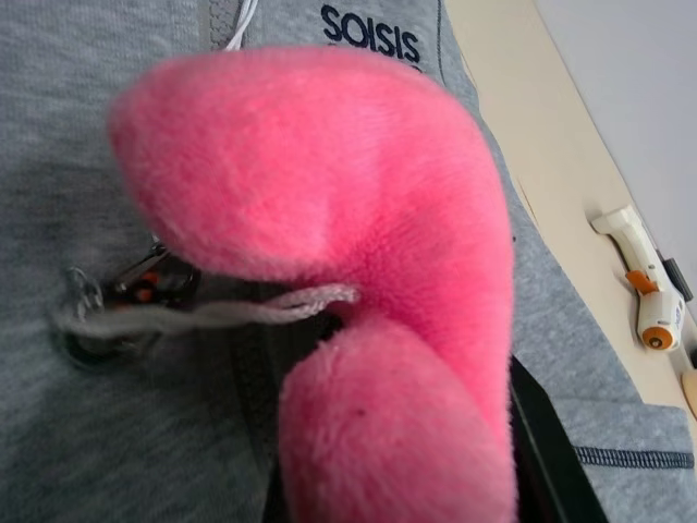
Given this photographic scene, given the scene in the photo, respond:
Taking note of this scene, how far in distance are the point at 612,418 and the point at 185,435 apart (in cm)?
15.0

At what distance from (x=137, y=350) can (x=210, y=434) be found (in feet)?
0.073

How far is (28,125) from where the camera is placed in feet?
0.269

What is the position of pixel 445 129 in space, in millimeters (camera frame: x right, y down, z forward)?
(15, -19, 62)

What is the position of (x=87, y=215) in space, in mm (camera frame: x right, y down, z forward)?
(-52, -9, 86)

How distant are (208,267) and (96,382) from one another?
4.4cm

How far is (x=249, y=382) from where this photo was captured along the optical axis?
0.310 ft

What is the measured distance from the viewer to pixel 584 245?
35.8 cm

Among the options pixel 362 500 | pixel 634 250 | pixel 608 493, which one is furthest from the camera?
pixel 634 250

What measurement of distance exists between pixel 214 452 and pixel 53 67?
0.279 ft

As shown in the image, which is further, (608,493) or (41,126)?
(608,493)

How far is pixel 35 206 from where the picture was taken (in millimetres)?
81

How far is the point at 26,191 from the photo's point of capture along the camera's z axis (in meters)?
0.080

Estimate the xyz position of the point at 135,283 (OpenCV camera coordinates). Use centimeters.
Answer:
(-4.1, 0.4, 8.5)

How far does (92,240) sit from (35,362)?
0.081ft

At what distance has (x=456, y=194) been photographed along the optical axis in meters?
0.060

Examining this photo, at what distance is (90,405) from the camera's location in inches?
3.04

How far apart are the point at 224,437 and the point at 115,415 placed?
2.1cm

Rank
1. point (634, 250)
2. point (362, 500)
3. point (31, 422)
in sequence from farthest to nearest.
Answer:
point (634, 250) > point (31, 422) > point (362, 500)

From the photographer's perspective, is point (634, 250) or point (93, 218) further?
point (634, 250)

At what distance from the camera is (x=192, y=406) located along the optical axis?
8.6 centimetres

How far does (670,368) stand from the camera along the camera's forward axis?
0.384 metres

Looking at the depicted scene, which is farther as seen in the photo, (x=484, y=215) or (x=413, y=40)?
(x=413, y=40)
